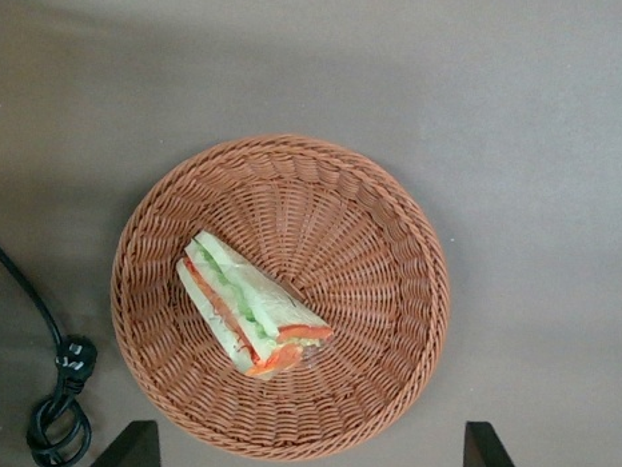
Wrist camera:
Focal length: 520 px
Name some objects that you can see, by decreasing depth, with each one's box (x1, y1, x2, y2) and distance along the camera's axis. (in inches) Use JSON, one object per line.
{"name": "wicker basket", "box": [112, 136, 448, 460], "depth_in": 18.7}
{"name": "wrapped sandwich", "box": [176, 232, 332, 379], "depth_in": 15.3}

